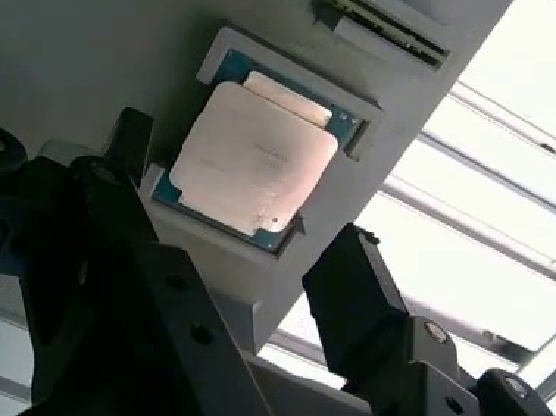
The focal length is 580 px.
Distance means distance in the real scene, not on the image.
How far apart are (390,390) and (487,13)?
0.128 meters

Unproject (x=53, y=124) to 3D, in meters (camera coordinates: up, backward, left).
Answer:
(0.028, -0.184, 0.074)

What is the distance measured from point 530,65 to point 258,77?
9.2cm

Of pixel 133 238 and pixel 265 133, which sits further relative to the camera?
pixel 265 133

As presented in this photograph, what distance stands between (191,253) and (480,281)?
114 millimetres

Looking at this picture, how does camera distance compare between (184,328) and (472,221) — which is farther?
(472,221)

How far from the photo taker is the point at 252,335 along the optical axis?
0.697 feet

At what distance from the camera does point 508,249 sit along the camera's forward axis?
23.4 cm

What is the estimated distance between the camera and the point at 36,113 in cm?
18.2

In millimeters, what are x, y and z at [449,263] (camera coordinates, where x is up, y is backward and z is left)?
(-22, -233, -65)

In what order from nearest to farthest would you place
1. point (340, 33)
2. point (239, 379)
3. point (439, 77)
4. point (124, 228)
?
point (239, 379) → point (124, 228) → point (340, 33) → point (439, 77)

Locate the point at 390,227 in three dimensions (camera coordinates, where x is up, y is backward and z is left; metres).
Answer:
(-0.007, -0.222, -0.041)

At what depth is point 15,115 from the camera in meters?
0.182

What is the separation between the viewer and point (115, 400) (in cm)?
7.1

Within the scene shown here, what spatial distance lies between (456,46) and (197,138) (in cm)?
8.4

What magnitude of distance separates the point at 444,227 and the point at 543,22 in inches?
2.96

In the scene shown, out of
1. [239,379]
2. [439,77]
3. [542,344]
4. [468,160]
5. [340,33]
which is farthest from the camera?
[542,344]

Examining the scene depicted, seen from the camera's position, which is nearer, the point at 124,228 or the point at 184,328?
the point at 184,328

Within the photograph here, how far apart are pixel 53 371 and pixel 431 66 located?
0.126 metres

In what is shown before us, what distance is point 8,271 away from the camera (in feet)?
0.314

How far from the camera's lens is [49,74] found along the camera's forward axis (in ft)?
0.582

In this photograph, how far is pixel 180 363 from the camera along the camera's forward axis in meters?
0.069

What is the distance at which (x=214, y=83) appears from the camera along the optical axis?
0.567 ft
